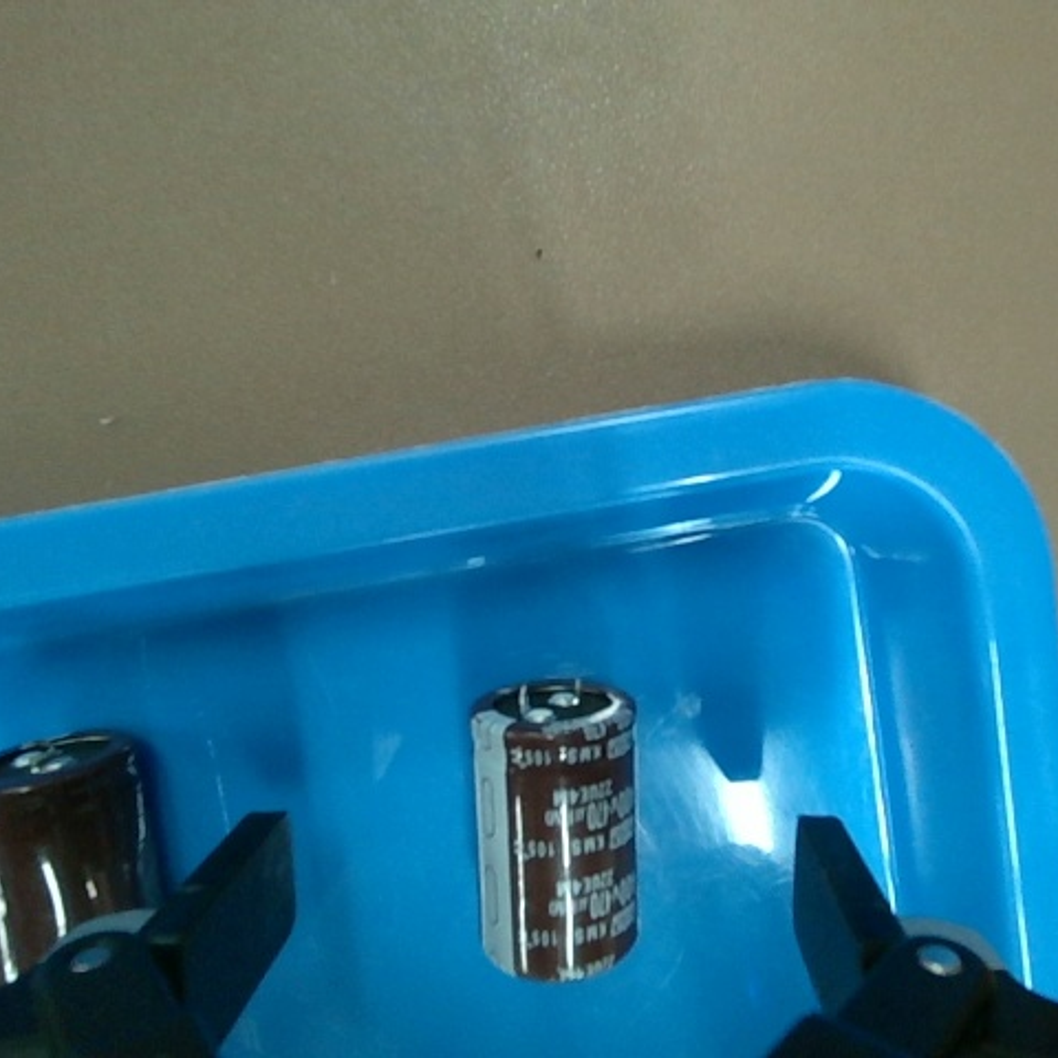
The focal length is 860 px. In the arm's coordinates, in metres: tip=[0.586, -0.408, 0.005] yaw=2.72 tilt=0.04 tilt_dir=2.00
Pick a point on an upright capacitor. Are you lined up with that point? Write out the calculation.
Upright capacitor: at (554, 829)
Spot straight below the gripper: (544, 861)
Error right in the image ≈ 0.003 m
Error up in the image ≈ 0.015 m
Image right, in the arm's axes = (cos(yaw), sin(yaw)) = (cos(2.72), sin(2.72)) = (-0.912, 0.409)
Image up, in the arm's axes = (-sin(yaw), cos(yaw)) = (-0.409, -0.912)
Move = error right × image right + error up × image up = 0.003 × (-0.912, 0.409) + 0.015 × (-0.409, -0.912) = (-0.009, -0.012) m
Goal = tip + move = (0.586, -0.408) + (-0.009, -0.012) = (0.577, -0.420) m
Length of the move = √((-0.009)² + (-0.012)²) = 0.015 m
Lined up (within 0.02 m)? 0.015 < 0.02, so yes
